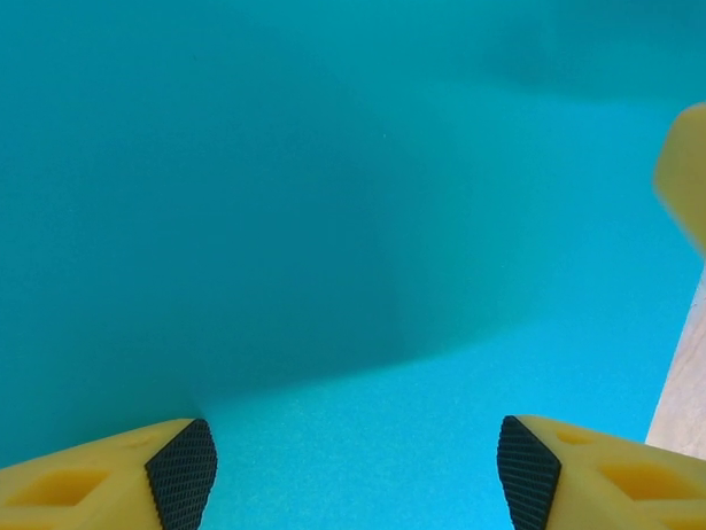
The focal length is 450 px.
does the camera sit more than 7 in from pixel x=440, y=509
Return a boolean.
false
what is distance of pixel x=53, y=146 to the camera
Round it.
around 3 in
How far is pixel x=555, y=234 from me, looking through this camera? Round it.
around 5 in
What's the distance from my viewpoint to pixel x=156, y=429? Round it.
around 3 in
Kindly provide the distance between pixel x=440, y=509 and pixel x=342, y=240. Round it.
around 3 in
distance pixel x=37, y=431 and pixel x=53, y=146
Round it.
around 2 in
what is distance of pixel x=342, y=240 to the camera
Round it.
around 4 in
